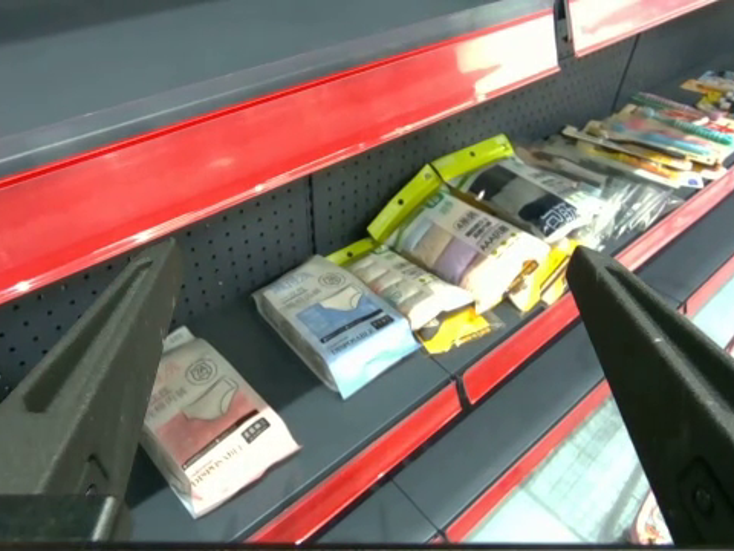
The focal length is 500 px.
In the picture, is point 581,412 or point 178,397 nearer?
point 178,397

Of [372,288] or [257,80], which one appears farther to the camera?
[372,288]

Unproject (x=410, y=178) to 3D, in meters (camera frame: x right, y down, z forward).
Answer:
(0.070, -0.156, 0.826)

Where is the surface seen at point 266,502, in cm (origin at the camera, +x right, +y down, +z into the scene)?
(-10.1, 22.8, 49.3)

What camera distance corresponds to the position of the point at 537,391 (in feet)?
3.464

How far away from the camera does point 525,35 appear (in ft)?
1.048

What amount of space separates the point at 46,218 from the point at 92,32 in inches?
6.07

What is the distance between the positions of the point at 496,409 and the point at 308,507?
0.604 m

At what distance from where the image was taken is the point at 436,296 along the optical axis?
2.135 feet

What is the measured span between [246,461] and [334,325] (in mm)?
189

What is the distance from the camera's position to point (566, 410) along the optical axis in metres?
1.023

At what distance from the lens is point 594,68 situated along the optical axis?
1.034 m

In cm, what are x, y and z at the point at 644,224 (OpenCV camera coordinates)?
(44.9, -8.2, 84.1)

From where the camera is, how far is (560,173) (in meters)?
0.866

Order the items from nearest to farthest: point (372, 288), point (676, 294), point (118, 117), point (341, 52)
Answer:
point (118, 117), point (341, 52), point (372, 288), point (676, 294)

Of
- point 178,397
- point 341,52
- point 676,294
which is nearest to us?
point 341,52

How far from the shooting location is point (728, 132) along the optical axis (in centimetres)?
110.1

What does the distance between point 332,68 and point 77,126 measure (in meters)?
0.117

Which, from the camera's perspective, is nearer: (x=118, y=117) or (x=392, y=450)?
(x=118, y=117)

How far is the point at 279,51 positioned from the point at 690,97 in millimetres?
1307

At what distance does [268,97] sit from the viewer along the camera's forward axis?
0.225 meters

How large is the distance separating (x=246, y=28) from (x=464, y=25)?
0.121 metres

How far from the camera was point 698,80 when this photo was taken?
1294 millimetres
